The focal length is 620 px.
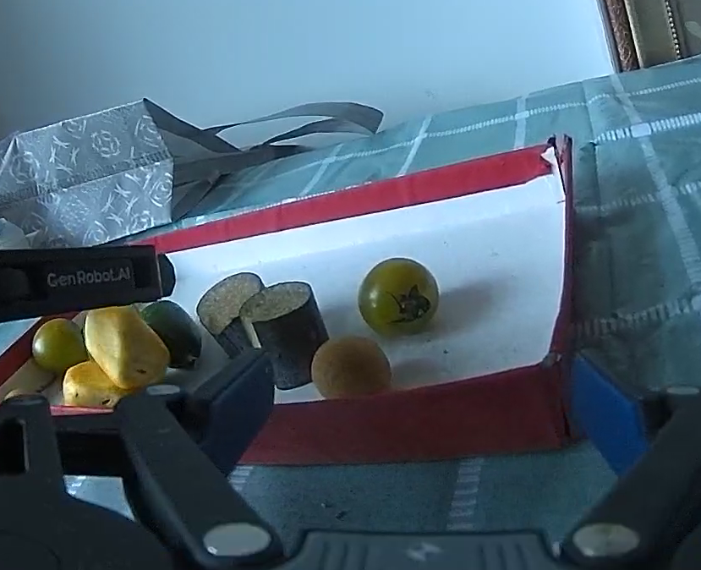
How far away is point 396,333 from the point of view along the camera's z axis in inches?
10.71

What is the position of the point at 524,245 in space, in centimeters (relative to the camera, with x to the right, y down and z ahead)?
(8.7, -1.9, 30.6)

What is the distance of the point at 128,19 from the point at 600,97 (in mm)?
660

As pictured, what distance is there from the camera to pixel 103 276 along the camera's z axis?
0.189 m

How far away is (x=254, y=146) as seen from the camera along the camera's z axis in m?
0.692

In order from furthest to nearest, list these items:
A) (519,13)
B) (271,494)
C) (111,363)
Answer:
(519,13) > (111,363) > (271,494)

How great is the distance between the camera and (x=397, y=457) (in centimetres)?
20.8

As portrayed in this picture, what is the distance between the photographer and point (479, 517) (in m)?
0.180

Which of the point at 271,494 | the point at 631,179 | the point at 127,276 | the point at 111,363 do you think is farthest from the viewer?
the point at 631,179

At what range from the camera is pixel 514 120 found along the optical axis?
50.5 cm

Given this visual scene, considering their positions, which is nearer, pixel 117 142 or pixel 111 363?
pixel 111 363

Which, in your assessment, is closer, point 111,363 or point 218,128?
point 111,363

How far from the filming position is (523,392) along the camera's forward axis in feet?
0.581

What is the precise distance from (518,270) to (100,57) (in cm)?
78.7

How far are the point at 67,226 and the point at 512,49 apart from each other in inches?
21.09

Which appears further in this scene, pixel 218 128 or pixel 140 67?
pixel 140 67

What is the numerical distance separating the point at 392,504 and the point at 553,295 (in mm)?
119

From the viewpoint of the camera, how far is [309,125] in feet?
2.208

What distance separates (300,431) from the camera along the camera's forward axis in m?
0.211

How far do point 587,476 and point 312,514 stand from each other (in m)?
0.092

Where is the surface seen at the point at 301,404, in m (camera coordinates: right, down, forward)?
(-0.016, 0.039, 0.203)

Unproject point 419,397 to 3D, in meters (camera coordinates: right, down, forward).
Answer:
(0.020, 0.034, 0.187)

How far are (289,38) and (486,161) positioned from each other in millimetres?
508
